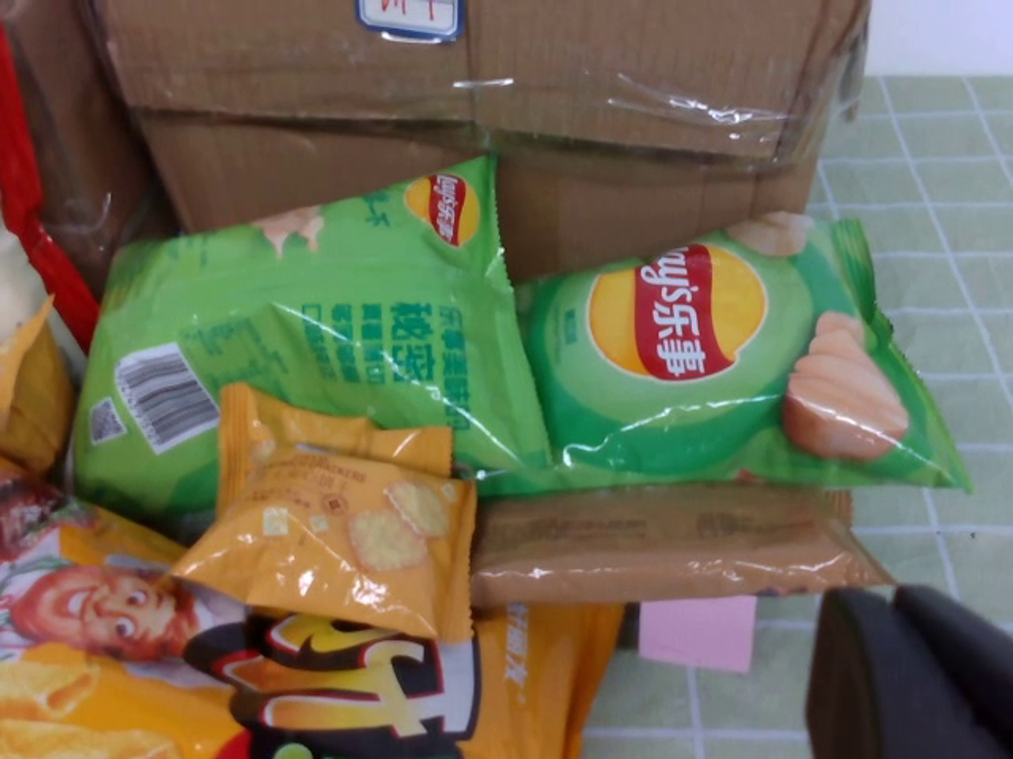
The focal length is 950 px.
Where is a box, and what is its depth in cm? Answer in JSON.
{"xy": [719, 78], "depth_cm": 33.6}
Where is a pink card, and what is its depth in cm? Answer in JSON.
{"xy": [694, 633], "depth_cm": 30.8}
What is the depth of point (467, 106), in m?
0.362
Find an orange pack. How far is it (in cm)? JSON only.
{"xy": [360, 541], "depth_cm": 28.2}
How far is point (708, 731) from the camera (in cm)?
31.6
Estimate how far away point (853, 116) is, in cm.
36.4
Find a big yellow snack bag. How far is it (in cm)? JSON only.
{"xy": [128, 663], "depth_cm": 25.2}
